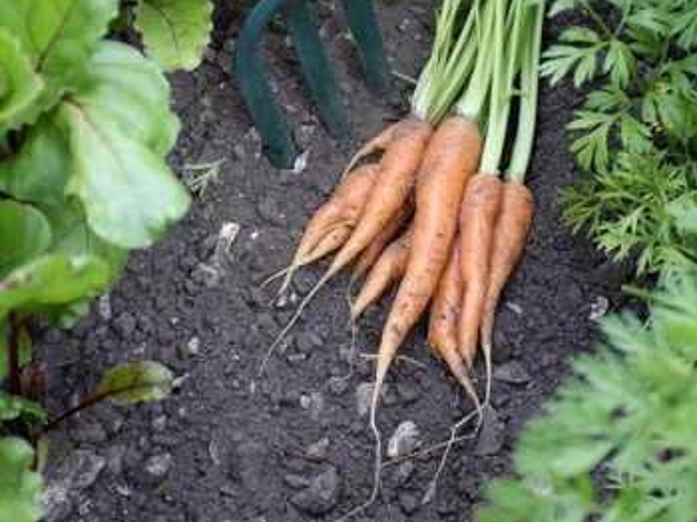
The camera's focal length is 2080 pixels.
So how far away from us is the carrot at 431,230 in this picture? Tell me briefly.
Roughly 37.0 inches.
